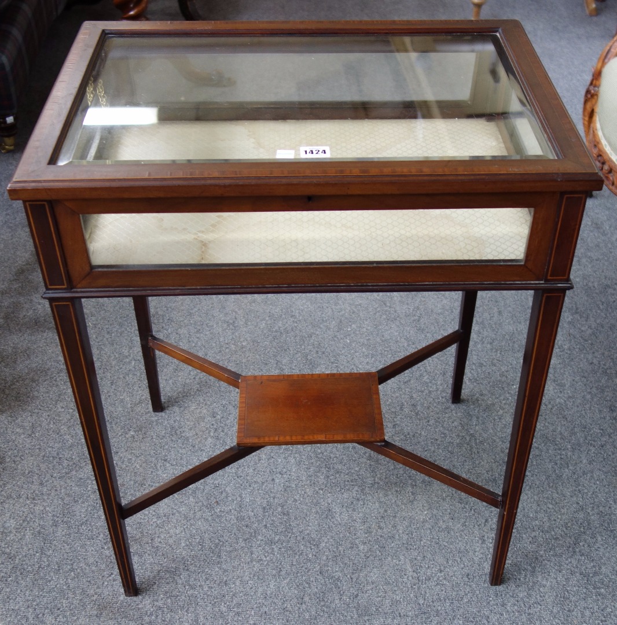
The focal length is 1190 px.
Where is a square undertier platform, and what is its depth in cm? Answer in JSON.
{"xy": [309, 408], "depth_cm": 154.1}
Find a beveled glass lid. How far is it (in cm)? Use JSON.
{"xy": [303, 101], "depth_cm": 145.1}
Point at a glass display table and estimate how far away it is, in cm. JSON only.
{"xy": [303, 209], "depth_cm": 124.7}
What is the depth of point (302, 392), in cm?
157.1
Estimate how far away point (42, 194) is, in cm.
120.1
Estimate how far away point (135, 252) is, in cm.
128.0
